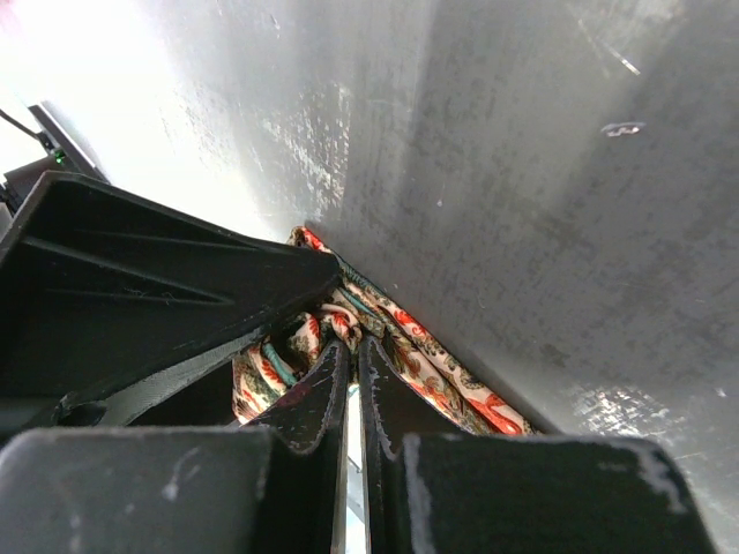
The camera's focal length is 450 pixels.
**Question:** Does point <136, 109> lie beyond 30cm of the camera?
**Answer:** No.

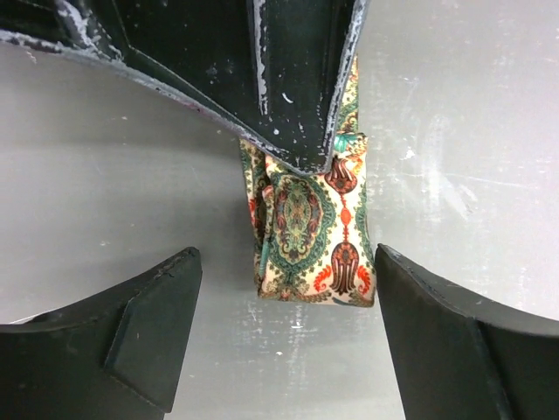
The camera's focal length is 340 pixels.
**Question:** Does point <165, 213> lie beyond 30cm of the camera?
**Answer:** No.

